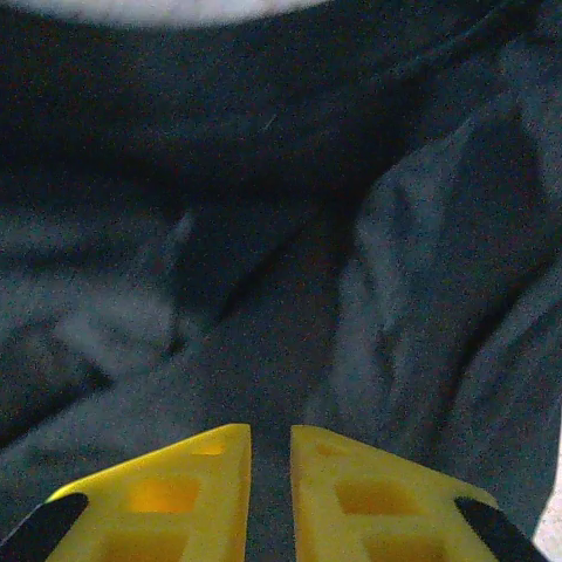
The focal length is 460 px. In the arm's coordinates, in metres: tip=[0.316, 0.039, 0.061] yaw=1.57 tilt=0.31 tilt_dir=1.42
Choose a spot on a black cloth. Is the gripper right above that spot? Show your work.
Black cloth: pixel (81, 328)
Where the gripper would land: (234, 351)
Gap right in the picture ≈ -0.037 m
Gap up in the picture ≈ 0.011 m
Picture right, in the arm's axes = (cos(yaw), sin(yaw)) = (cos(1.57), sin(1.57)) = (0.001, 1.000)
Picture up, in the arm's axes = (-sin(yaw), cos(yaw)) = (-1.000, 0.001)
Move = gap right · picture right + gap up · picture up = -0.037 · (0.001, 1.000) + 0.011 · (-1.000, 0.001) = (-0.011, -0.037) m
New position = tip + move = (0.316, 0.039) + (-0.011, -0.037) = (0.305, 0.002) m
Length of the move = √((-0.011)² + (-0.037)²) = 0.039 m
Lined up (within 0.02 m)? 0.039 ≥ 0.02, so no
